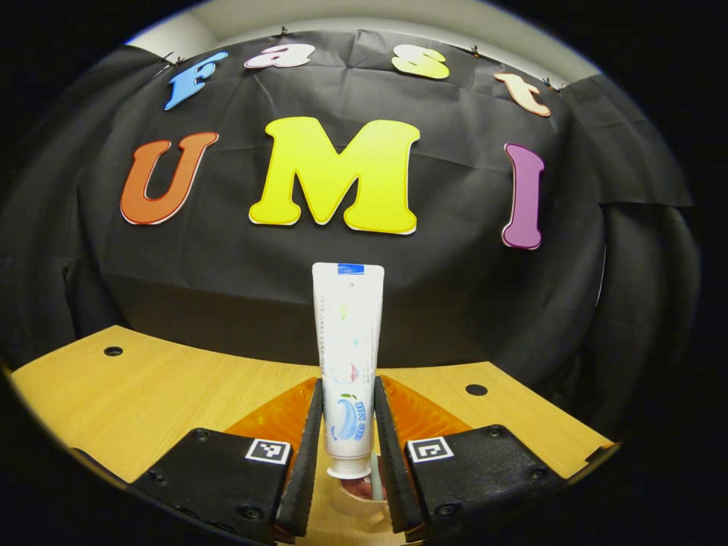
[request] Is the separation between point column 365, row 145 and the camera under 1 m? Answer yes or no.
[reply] Yes
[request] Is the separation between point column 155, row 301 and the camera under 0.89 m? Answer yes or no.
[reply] Yes
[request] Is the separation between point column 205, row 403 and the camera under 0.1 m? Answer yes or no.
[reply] No
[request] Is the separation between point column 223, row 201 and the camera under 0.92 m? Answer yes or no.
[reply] Yes
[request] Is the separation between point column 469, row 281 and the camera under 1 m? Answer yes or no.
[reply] Yes
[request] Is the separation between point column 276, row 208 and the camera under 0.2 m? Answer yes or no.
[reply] No
